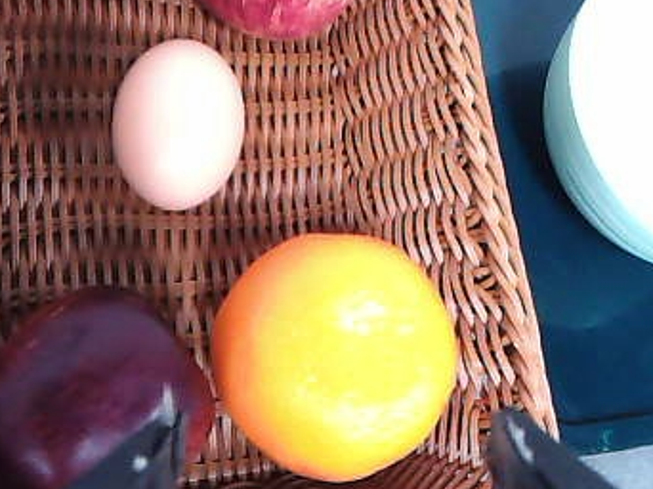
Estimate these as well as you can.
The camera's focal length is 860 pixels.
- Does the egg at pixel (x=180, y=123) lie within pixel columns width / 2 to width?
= no
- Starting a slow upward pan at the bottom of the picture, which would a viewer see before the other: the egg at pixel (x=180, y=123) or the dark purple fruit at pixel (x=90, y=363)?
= the dark purple fruit
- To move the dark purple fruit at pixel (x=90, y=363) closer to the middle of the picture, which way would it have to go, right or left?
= right
